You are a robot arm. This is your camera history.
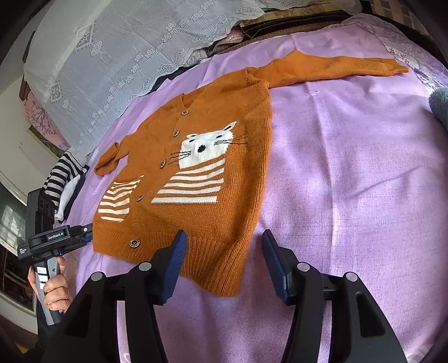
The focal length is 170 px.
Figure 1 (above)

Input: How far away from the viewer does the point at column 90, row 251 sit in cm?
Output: 22.9 cm
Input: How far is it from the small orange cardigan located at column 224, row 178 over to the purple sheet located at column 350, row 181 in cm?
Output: 10.5 cm
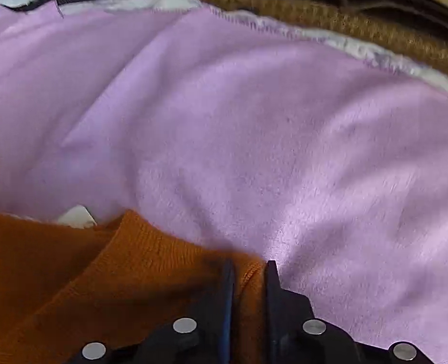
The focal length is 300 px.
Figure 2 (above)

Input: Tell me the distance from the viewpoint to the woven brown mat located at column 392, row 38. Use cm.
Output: 27.5 cm
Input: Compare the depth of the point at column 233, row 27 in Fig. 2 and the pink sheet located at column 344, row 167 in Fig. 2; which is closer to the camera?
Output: the pink sheet located at column 344, row 167 in Fig. 2
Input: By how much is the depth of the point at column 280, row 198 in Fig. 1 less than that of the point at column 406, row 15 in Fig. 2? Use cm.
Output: 13.9 cm
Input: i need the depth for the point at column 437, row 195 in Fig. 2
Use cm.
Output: 9.9 cm
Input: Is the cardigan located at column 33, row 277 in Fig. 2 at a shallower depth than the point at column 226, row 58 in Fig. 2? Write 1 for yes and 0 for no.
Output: 1
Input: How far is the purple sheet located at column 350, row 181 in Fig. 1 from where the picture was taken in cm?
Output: 10.2 cm
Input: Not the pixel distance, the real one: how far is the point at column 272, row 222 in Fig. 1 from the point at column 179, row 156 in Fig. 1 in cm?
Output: 14.3 cm
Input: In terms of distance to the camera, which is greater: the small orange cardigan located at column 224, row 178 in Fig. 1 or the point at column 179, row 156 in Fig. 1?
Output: the point at column 179, row 156 in Fig. 1
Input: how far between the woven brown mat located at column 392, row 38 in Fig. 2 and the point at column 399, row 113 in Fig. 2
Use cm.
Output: 22.4 cm
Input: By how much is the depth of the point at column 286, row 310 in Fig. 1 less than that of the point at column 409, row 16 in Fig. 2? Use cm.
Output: 18.3 cm
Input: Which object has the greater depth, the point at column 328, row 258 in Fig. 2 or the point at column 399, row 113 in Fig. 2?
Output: the point at column 399, row 113 in Fig. 2
